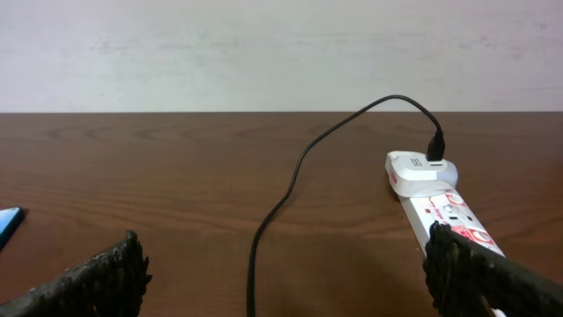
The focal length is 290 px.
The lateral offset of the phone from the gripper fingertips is 33 centimetres to the left.
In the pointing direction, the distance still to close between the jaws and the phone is 22 centimetres.
